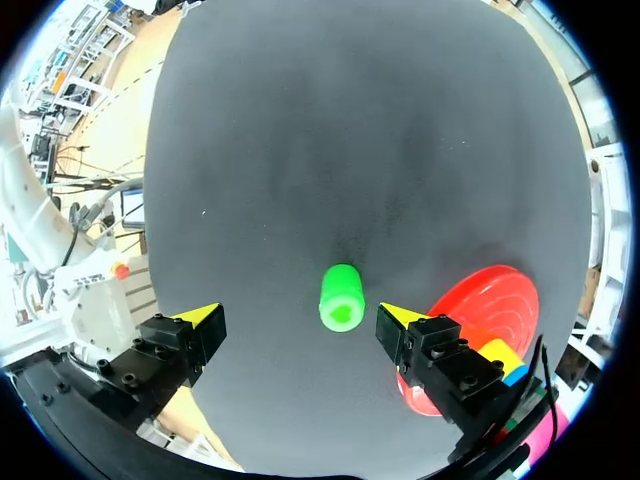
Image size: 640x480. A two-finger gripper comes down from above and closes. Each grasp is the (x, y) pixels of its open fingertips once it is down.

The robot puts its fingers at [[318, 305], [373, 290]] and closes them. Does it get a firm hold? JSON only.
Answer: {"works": true}

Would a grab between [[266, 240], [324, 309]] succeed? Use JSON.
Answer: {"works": false, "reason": "finger_hits_object"}

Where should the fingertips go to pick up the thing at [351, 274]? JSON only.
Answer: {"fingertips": [[307, 287], [378, 291]]}

